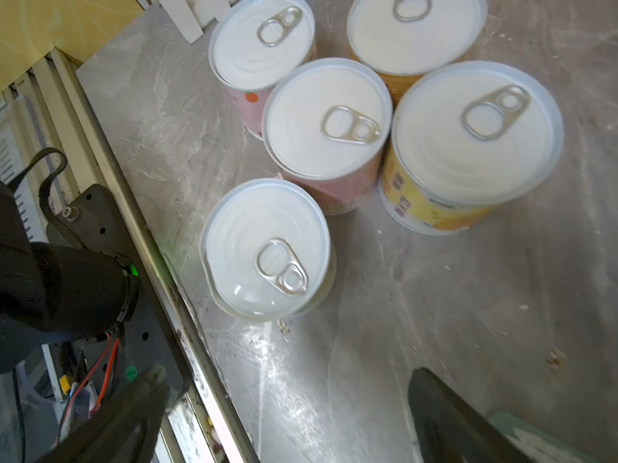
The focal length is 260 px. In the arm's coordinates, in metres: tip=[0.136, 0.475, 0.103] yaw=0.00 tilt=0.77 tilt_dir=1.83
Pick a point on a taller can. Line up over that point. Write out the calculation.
Taller can: at (407, 36)
Spot straight below the gripper: (315, 348)
Error right in the image ≈ 0.067 m
Error up in the image ≈ 0.170 m
Image right, in the arm's axes = (cos(yaw), sin(yaw)) = (cos(0.00), sin(0.00)) = (1.000, 0.000)
Image up, in the arm's axes = (-sin(yaw), cos(yaw)) = (0.000, 1.000)
Move = error right × image right + error up × image up = 0.067 × (1.000, 0.000) + 0.170 × (0.000, 1.000) = (0.067, 0.170) m
Target = tip + move = (0.136, 0.475) + (0.067, 0.170) = (0.203, 0.645) m
Length of the move = √(0.067² + 0.170²) = 0.183 m
Lined up before the move (within 0.02 m)? 0.183 ≥ 0.02, so no
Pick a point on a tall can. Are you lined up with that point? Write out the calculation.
Tall can: at (263, 41)
Spot straight below the gripper: (315, 348)
Error right in the image ≈ -0.021 m
Error up in the image ≈ 0.188 m
Image right, in the arm's axes = (cos(yaw), sin(yaw)) = (cos(0.00), sin(0.00)) = (1.000, 0.000)
Image up, in the arm's axes = (-sin(yaw), cos(yaw)) = (0.000, 1.000)
Move = error right × image right + error up × image up = -0.021 × (1.000, 0.000) + 0.188 × (0.000, 1.000) = (-0.021, 0.188) m
Target = tip + move = (0.136, 0.475) + (-0.021, 0.188) = (0.115, 0.663) m
Length of the move = √((-0.021)² + 0.188²) = 0.189 m
Lined up (within 0.02 m)? 0.189 ≥ 0.02, so no
